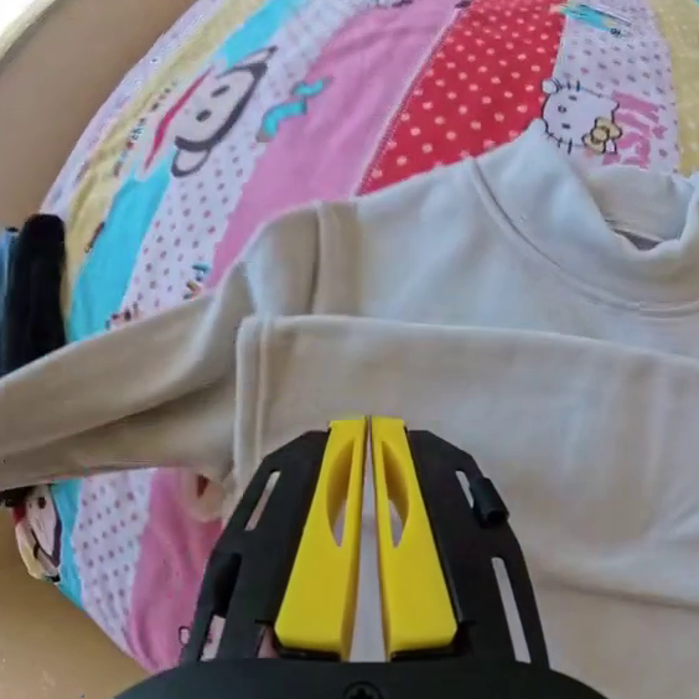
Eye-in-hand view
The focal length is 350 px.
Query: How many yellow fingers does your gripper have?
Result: Your gripper has two yellow fingers.
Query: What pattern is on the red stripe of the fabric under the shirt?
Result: The red stripe has a pattern of light polka dots.
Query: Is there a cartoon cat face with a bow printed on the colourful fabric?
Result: Yes, there is.
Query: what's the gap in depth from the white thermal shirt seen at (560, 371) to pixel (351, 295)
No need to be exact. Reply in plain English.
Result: It's 46mm farther away.
